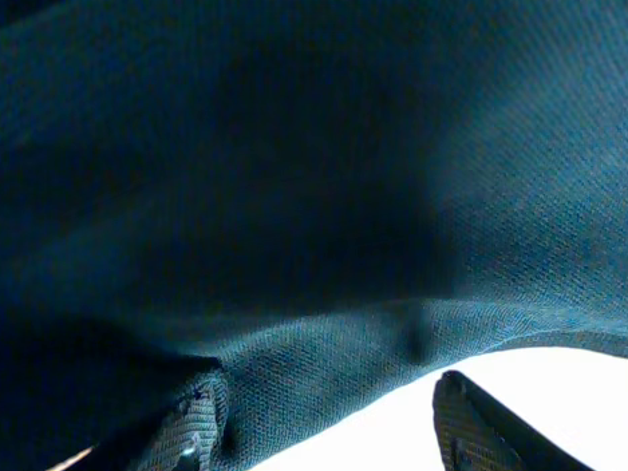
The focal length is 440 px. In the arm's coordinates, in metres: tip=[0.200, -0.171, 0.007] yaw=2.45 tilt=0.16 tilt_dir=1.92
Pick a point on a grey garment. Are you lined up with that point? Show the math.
Grey garment: pixel (318, 194)
Where the gripper would land: (312, 338)
Offset right in the picture ≈ 0.002 m
Offset up in the picture ≈ 0.037 m
Picture right, in the arm's axes = (cos(yaw), sin(yaw)) = (cos(2.45), sin(2.45)) = (-0.770, 0.638)
Picture up, in the arm's axes = (-sin(yaw), cos(yaw)) = (-0.638, -0.770)
Move = offset right · picture right + offset up · picture up = 0.002 · (-0.770, 0.638) + 0.037 · (-0.638, -0.770) = (-0.025, -0.027) m
Goal = tip + move = (0.200, -0.171) + (-0.025, -0.027) = (0.175, -0.198) m
Distance to move = √((-0.025)² + (-0.027)²) = 0.037 m
Lined up (within 0.02 m)? 0.037 ≥ 0.02, so no
